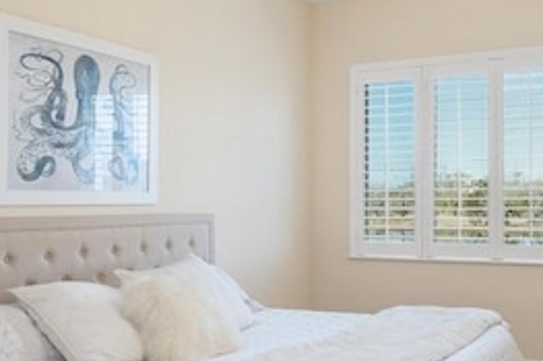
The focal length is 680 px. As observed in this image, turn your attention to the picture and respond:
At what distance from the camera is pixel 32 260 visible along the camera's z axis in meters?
3.14

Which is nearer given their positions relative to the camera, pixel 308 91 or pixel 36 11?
pixel 36 11

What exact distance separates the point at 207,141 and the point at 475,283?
2024mm

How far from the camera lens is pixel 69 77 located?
3.48 metres

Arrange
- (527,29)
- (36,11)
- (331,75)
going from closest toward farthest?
(36,11) → (527,29) → (331,75)

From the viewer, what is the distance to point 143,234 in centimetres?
371

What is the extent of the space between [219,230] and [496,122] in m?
1.99

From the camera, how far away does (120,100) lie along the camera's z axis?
3.74 m

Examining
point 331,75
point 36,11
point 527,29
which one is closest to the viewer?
point 36,11

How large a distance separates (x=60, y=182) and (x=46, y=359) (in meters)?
1.05

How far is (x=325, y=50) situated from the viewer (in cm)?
538

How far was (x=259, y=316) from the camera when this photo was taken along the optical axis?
3566 mm

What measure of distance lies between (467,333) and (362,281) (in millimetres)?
2357

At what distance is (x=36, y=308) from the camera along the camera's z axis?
8.89ft

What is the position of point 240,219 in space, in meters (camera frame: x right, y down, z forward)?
(-0.19, 0.27, 4.59)

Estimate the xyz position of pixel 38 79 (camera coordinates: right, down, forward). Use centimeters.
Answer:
(-100, -43, 334)

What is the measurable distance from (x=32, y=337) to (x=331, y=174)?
303 cm

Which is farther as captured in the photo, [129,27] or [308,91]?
[308,91]

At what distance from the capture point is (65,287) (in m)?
2.86

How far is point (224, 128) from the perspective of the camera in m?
4.49

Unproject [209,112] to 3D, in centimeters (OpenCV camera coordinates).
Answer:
(-35, -40, 438)

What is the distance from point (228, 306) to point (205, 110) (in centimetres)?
157
